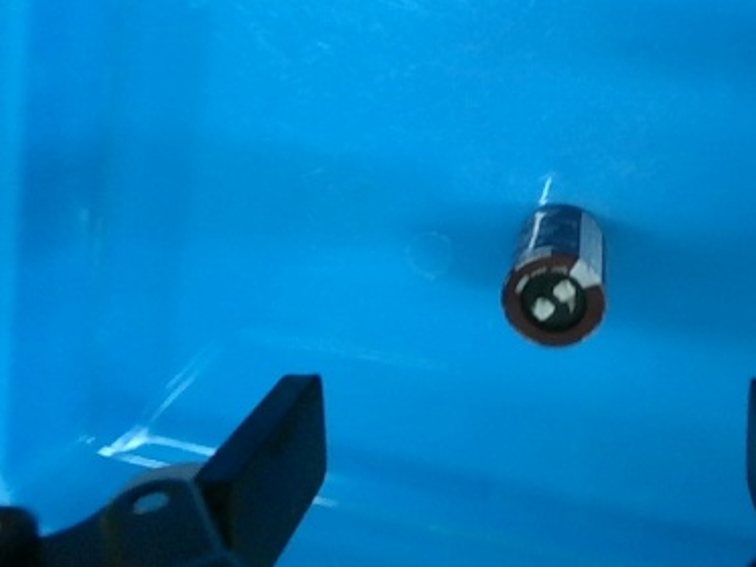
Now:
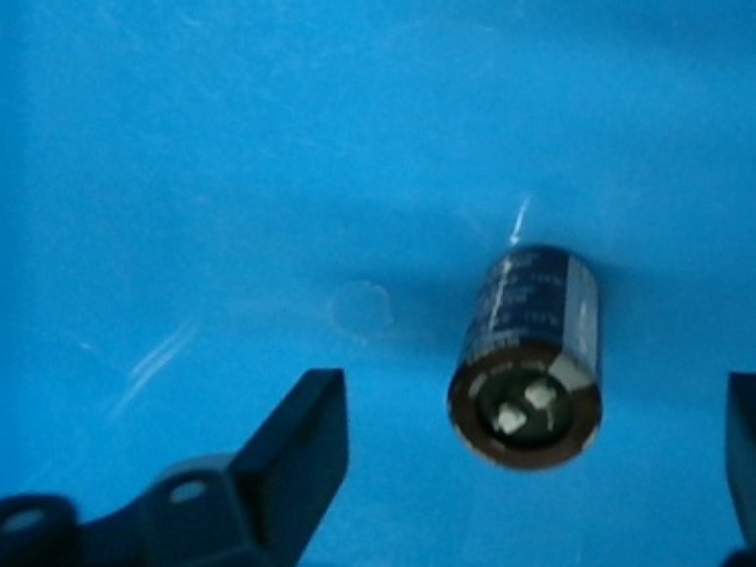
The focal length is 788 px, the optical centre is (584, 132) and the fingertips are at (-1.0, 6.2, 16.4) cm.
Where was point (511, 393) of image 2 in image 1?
[544, 290]
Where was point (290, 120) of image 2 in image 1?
[387, 113]
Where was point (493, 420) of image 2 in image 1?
[532, 309]
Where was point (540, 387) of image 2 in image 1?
[564, 286]
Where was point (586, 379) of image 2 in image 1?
[596, 279]
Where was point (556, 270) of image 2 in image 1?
[573, 218]
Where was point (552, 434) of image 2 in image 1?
[571, 320]
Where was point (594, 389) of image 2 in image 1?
[600, 291]
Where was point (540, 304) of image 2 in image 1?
[563, 234]
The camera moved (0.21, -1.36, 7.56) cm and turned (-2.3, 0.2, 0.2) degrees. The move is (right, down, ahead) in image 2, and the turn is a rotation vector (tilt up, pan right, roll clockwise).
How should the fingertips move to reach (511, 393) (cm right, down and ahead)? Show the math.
In image 1: (544, 290)
Lens distortion: small
Without the rotation = (544, 290) rotated by (2.3, -0.2, -0.2) degrees = (542, 258)
Disparity in y = 258 - 393 = -135 px
Pixels from centre = 258 - 132 = 126 px
Depth = (focal length · move down - pixels from centre · move ahead) / disparity = (788 · (-1.36) - 126 · 7.56) / (-135) = (-1071.68 - 952.56) / (-135) = -2024.24 / (-135) = 15.0 cm
Right of the camera = (x - centre x) · depth / focal length = (511 - 584) · 15.0 / 788 = -1.4 cm
Down from the camera = (y - centre y) · depth / focal length = (393 - 132) · 15.0 / 788 = 5.0 cm
Offset = (right, down, depth) - fingertips = (-1.4, 5.0, 15.0) - (-1.0, 6.2, 16.4) = (-0.4, -1.2, -1.4) cm
If I closed now, would that point be between the fingertips? maybe
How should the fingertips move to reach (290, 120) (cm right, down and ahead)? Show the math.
In image 1: (387, 113)
Lens distortion: small
Without the rotation = (387, 113) rotated by (2.3, -0.2, -0.2) degrees = (384, 82)
Disparity in x = 384 - 290 = 94 px
Pixels from centre = 384 - 584 = -200 px
Depth = (focal length · move right - pixels from centre · move ahead) / disparity = (788 · 0.21 - (-200) · 7.56) / 94 = (165.48 - (-1512)) / 94 = 1677.48 / 94 = 17.8 cm
Right of the camera = (x - centre x) · depth / focal length = (290 - 584) · 17.8 / 788 = -6.6 cm
Down from the camera = (y - centre y) · depth / focal length = (120 - 132) · 17.8 / 788 = -0.3 cm
Offset = (right, down, depth) - fingertips = (-6.6, -0.3, 17.8) - (-1.0, 6.2, 16.4) = (-5.6, -6.5, 1.4) cm
If I closed now, would that point be between the fingertips? no
